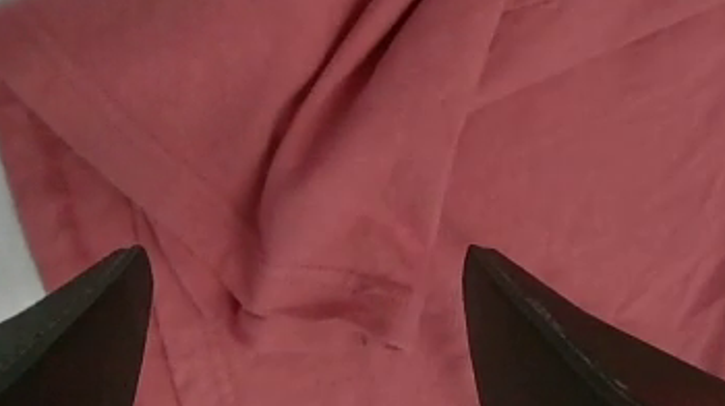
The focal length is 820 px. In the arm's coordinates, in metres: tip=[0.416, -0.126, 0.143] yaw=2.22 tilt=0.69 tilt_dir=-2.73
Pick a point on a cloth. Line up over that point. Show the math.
Cloth: at (624, 32)
Where the gripper would land: (239, 145)
Gap right in the image ≈ 0.137 m
Gap up in the image ≈ 0.034 m
Image right, in the arm's axes = (cos(yaw), sin(yaw)) = (cos(2.22), sin(2.22)) = (-0.605, 0.797)
Image up, in the arm's axes = (-sin(yaw), cos(yaw)) = (-0.797, -0.605)
Move = gap right · image right + gap up · image up = 0.137 · (-0.605, 0.797) + 0.034 · (-0.797, -0.605) = (-0.110, 0.089) m
Goal = tip + move = (0.416, -0.126) + (-0.110, 0.089) = (0.306, -0.037) m
Length of the move = √((-0.110)² + 0.089²) = 0.141 m
Lined up before moving (within 0.02 m)? 0.141 ≥ 0.02, so no
